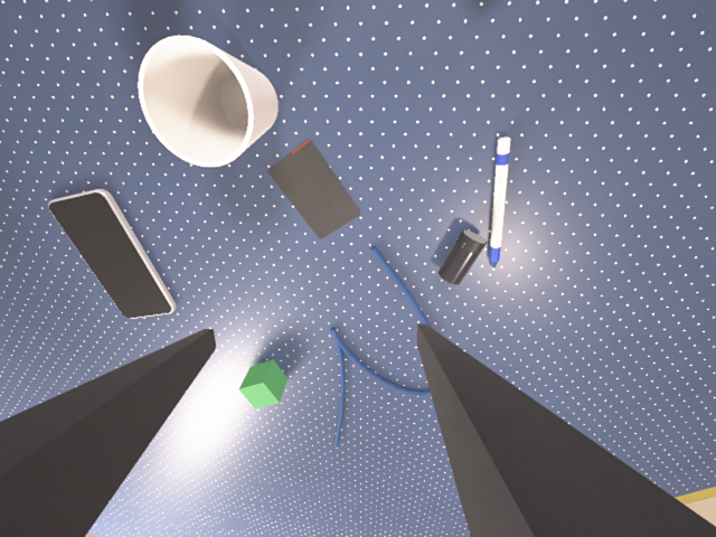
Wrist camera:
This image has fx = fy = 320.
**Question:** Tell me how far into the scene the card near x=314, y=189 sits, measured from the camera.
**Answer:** Approximately 315 millimetres.

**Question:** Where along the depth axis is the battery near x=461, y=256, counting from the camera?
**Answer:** Approximately 308 millimetres.

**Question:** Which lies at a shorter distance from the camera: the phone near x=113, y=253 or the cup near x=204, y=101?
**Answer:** The cup.

